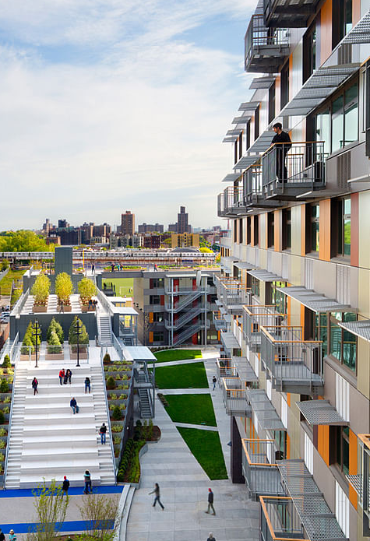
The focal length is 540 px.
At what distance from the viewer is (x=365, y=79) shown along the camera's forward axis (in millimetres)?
6685

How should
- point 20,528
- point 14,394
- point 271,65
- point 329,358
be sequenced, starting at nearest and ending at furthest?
1. point 329,358
2. point 271,65
3. point 20,528
4. point 14,394

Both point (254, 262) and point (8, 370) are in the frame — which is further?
point (8, 370)

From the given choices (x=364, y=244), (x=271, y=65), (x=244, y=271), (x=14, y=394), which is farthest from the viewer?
(x=14, y=394)

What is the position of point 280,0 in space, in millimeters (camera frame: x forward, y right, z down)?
(12153, 2130, -6046)

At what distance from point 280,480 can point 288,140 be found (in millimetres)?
8886

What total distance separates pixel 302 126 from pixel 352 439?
809 centimetres

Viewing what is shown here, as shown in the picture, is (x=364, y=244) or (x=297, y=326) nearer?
(x=364, y=244)

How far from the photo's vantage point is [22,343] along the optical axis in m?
40.0

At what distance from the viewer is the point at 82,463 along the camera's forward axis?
90.3ft

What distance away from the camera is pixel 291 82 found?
16.0 metres

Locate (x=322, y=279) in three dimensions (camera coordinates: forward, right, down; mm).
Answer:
(12103, 3105, 212)

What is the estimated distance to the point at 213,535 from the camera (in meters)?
21.4

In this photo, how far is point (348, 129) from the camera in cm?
1053

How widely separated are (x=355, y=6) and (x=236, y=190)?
60.2 feet

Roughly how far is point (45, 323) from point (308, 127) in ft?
109

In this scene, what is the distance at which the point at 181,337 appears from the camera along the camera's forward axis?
66727 mm

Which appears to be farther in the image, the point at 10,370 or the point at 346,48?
the point at 10,370

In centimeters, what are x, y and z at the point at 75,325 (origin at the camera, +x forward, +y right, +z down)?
(4035, -809, 411)

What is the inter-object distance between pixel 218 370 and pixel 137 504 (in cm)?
1991

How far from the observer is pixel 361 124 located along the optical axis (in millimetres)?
9130

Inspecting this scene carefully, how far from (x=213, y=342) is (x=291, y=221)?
52250 mm

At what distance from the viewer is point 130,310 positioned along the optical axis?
46.5 metres
